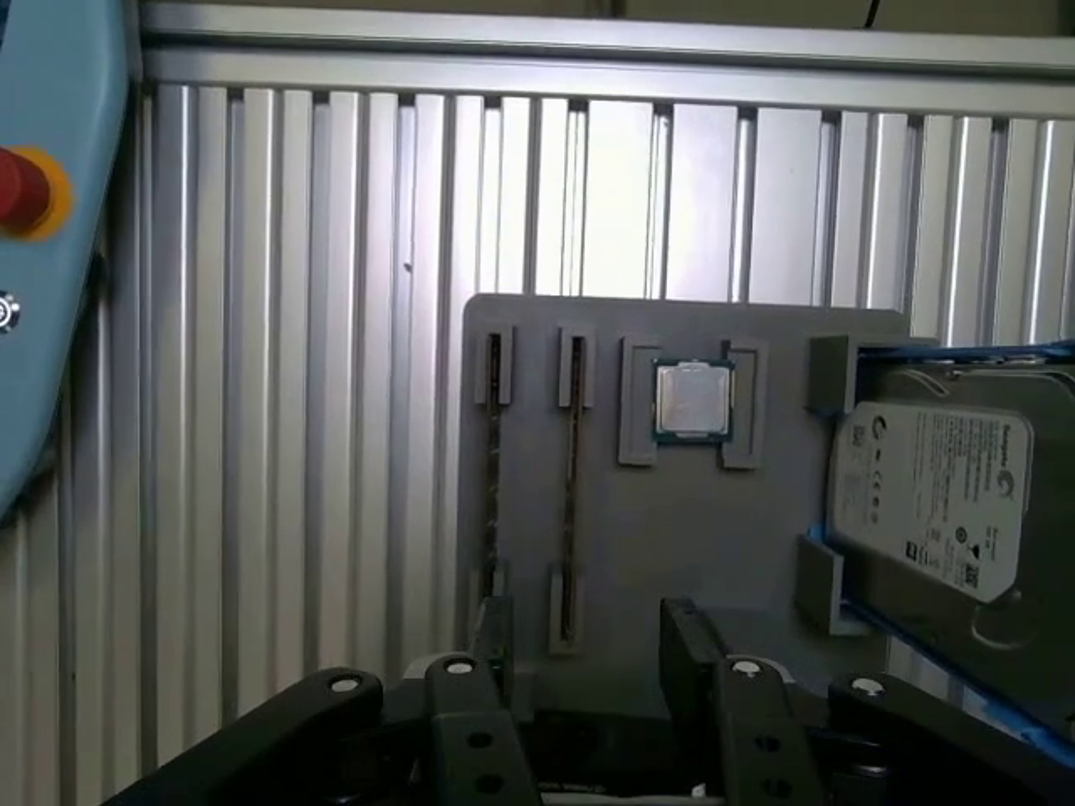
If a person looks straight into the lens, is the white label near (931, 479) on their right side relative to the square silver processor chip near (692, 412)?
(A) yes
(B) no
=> (B) no
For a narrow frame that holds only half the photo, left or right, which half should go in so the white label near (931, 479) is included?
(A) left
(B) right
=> (B) right
